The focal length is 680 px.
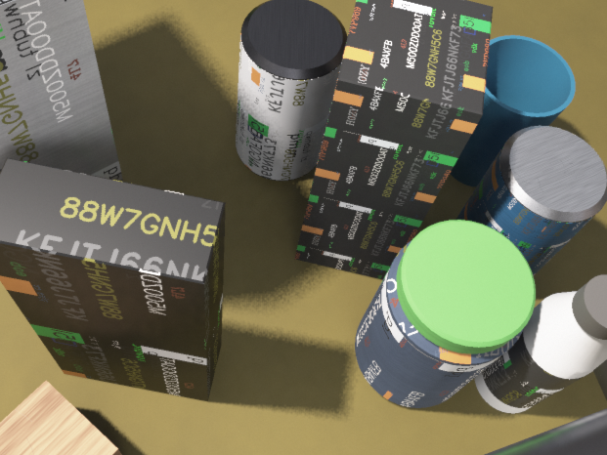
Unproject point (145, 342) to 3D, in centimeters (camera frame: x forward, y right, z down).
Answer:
(34.1, -7.9, 5.7)

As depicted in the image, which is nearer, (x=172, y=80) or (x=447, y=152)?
(x=447, y=152)

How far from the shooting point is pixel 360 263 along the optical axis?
464 mm

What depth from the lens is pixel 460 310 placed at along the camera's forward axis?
34.2 cm

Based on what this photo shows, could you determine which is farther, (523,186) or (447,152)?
(523,186)

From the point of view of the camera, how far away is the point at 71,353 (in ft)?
1.252

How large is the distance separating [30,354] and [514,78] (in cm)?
37.7

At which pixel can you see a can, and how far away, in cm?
(286, 85), 41.0 cm

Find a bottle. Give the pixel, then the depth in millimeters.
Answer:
(561, 344), 355 millimeters

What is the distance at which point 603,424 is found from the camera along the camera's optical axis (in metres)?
0.215

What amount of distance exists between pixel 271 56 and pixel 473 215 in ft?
0.524

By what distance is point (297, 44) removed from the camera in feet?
1.352

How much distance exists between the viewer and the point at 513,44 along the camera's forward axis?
0.467m

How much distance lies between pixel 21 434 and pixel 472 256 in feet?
0.819

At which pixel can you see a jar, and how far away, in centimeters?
[444, 312], 34.0 centimeters

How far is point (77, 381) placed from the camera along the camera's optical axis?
42.4 cm

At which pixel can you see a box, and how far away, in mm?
(394, 124), 331 mm

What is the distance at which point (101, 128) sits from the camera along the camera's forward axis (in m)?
0.321

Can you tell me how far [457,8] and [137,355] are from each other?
244 millimetres

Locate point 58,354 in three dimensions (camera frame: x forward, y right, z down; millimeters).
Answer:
(388, -138, 72)
